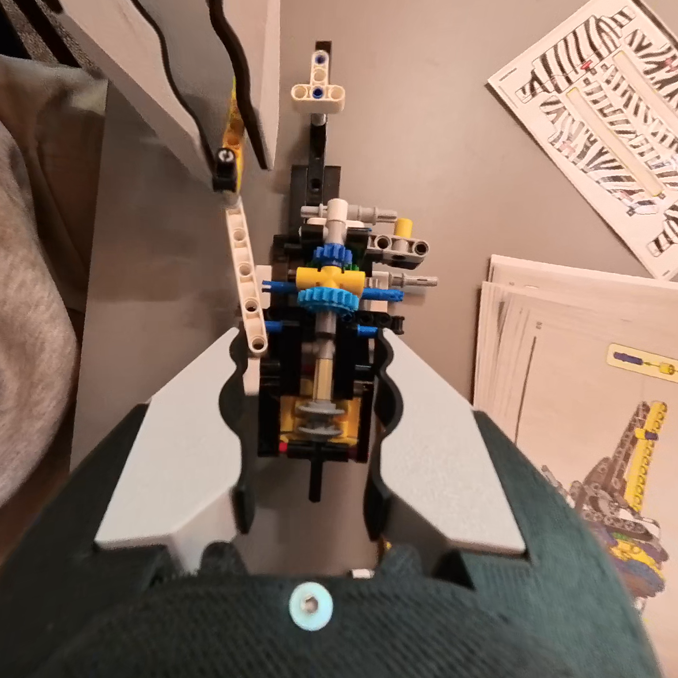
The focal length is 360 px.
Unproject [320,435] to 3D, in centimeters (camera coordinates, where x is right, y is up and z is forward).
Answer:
(-0.7, -3.6, 13.1)

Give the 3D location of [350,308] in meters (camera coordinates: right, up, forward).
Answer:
(0.004, 0.010, 0.125)

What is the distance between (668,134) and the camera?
0.720 feet

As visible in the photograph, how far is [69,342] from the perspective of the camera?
16.6cm

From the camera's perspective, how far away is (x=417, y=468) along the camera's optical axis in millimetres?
75

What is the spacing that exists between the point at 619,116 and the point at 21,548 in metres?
0.308

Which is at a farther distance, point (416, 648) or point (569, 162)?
point (569, 162)

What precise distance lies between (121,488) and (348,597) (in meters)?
0.048

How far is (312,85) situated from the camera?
0.528ft

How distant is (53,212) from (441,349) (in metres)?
0.234

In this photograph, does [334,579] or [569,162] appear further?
[569,162]

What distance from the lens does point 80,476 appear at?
0.067 m

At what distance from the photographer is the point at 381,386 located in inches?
4.18

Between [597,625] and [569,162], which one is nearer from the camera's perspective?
[597,625]

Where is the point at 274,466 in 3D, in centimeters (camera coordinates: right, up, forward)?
(-3.2, -6.3, 16.9)

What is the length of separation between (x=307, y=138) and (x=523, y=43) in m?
0.133

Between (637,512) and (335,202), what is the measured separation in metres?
0.197

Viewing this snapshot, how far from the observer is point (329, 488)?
0.171 meters

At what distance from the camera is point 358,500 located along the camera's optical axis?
172 mm

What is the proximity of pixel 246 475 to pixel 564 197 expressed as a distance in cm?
22.1

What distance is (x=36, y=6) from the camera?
1.702 feet
